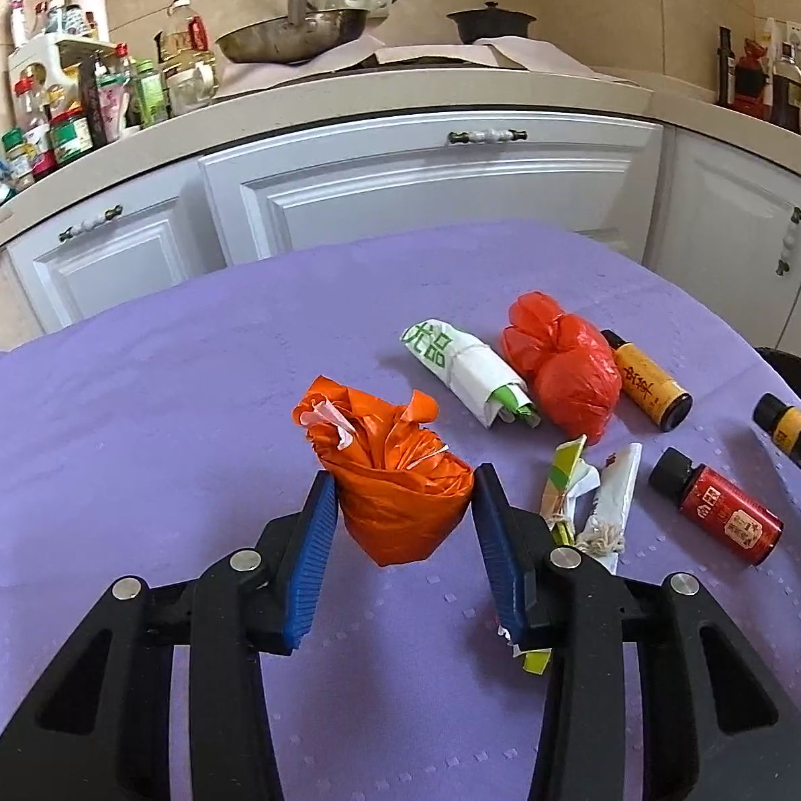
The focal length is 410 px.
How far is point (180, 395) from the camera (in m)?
0.23
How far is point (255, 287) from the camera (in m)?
0.33
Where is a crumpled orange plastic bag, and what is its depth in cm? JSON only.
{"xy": [392, 473], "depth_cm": 10.8}
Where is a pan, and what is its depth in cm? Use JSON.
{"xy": [291, 39], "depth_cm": 51.4}
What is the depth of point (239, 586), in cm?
6.8
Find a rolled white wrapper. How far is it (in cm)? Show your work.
Pixel: (466, 372)
Opposite edges: (454, 393), (495, 352)
Apparent size = sqrt((495 - 454)^2 + (393 - 352)^2) = 58 px
True size: about 2.9 cm
Distance = focal length * true size / apparent size = 410 * 2.9 / 58 = 20.5 cm
